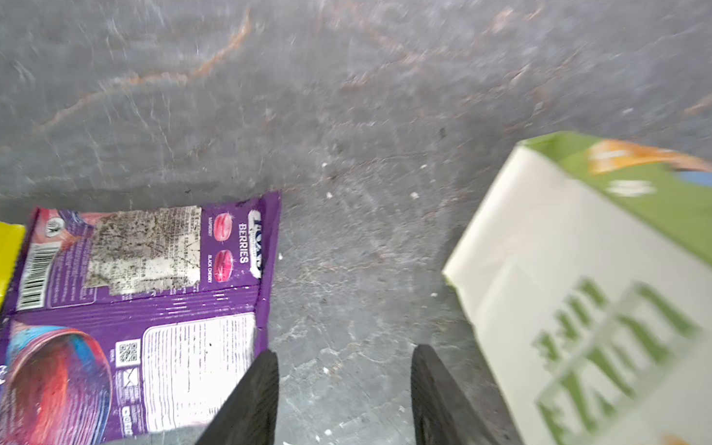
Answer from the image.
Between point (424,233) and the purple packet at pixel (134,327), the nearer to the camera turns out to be the purple packet at pixel (134,327).
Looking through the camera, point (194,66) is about 253 millimetres away.
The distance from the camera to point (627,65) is 362 millimetres.
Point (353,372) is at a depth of 240 millimetres.
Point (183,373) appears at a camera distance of 190 millimetres.
